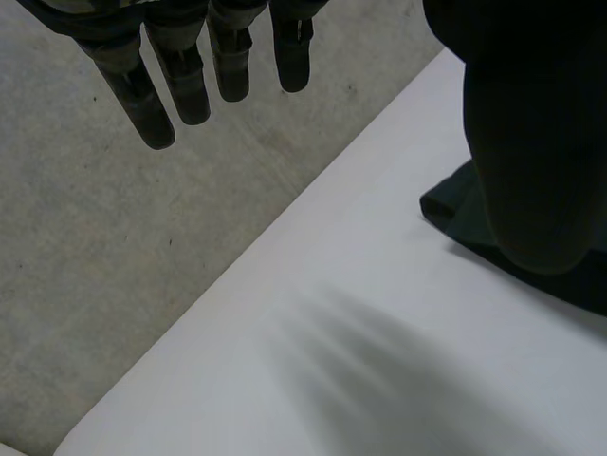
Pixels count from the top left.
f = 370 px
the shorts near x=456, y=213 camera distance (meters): 0.343
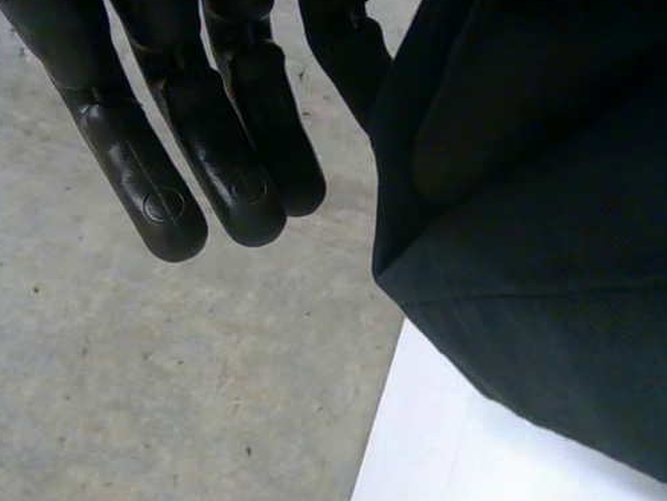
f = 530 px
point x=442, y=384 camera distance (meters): 0.364
